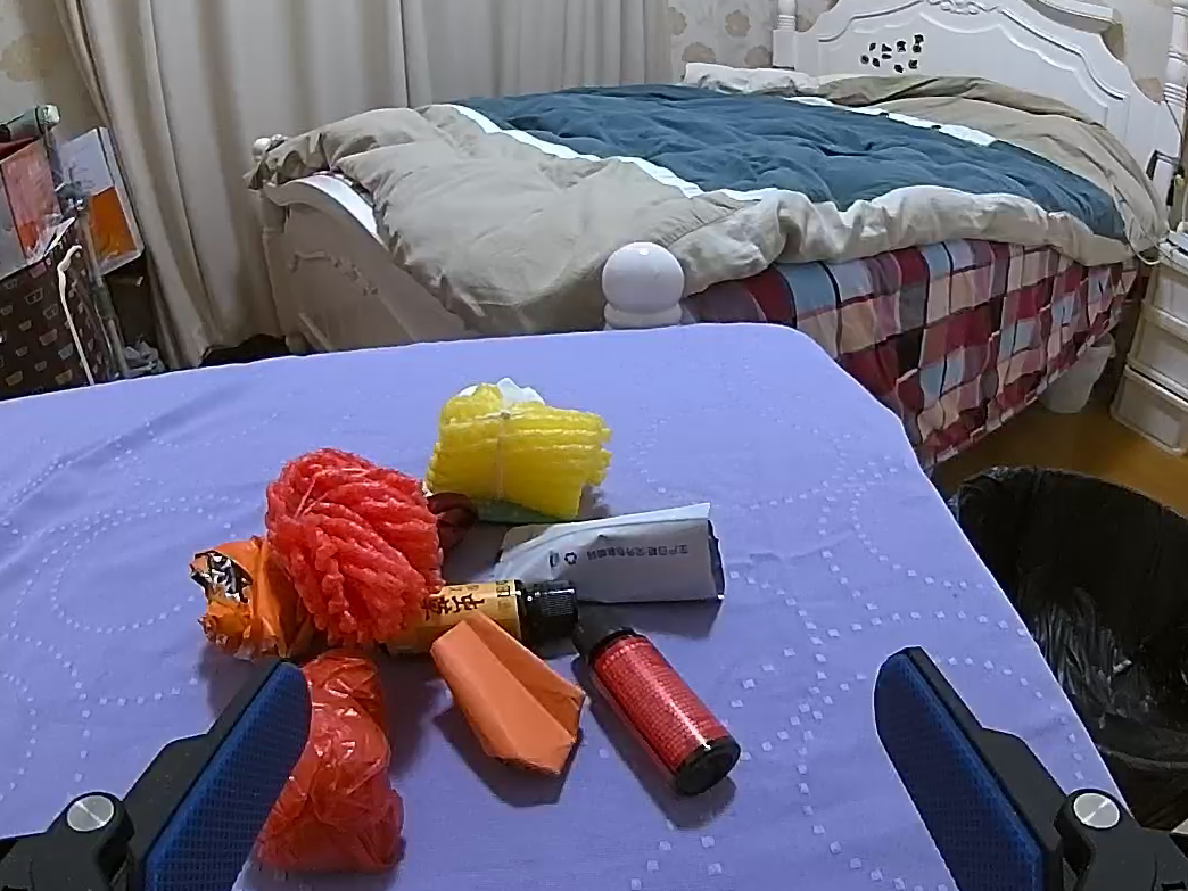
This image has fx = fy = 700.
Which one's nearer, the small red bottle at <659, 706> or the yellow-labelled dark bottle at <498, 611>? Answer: The small red bottle
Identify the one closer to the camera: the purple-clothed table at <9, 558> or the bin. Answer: The purple-clothed table
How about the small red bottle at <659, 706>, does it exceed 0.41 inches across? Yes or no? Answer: Yes
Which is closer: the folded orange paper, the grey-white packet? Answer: The folded orange paper
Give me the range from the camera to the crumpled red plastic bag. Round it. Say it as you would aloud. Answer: Six inches
